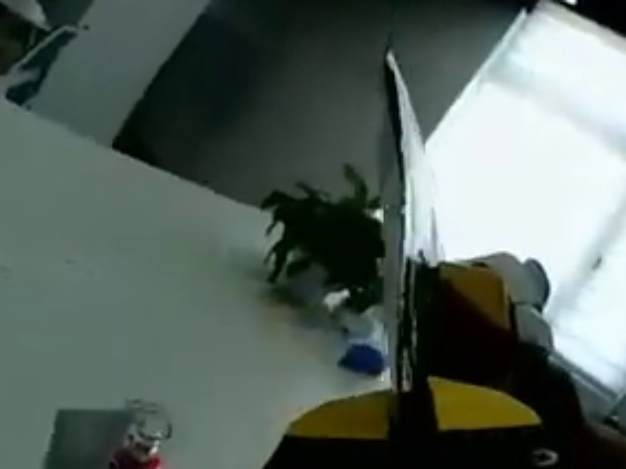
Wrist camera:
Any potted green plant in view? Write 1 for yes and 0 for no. 1
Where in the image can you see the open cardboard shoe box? not visible
